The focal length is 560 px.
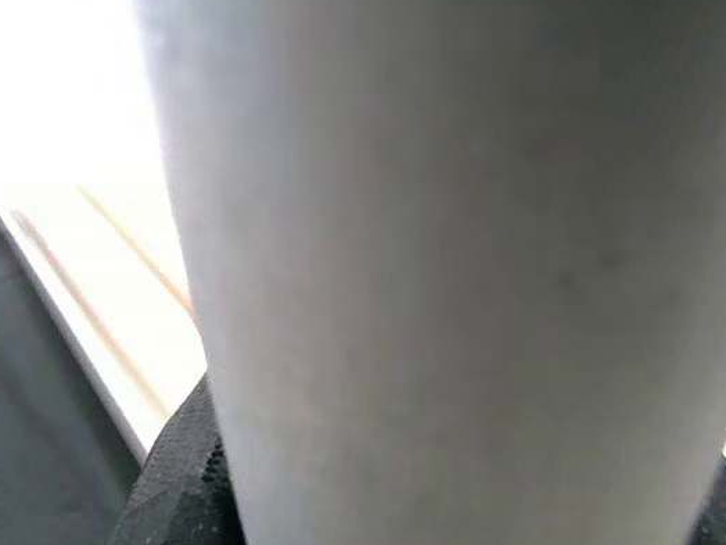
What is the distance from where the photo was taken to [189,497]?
6.3 centimetres

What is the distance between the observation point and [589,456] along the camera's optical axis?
0.055m

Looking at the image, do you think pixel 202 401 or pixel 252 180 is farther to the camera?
pixel 202 401

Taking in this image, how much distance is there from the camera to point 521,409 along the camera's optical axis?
5.1 centimetres

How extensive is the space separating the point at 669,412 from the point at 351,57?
0.044 meters

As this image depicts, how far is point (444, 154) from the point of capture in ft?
0.133

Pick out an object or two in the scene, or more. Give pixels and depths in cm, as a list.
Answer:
- leg [456,251]: 4.4 cm

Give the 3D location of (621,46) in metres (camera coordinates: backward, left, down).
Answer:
(-0.037, -0.017, -0.015)

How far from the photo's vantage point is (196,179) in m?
0.050

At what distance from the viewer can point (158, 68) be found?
4.7 centimetres

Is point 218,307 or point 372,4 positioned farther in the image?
point 218,307

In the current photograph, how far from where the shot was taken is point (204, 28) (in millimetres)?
42

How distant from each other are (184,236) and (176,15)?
0.070 ft

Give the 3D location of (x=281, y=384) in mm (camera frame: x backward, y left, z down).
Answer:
(-55, 8, 11)

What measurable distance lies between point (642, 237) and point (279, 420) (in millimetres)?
37

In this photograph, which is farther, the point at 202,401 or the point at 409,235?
the point at 202,401

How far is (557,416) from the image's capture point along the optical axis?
2.04 inches
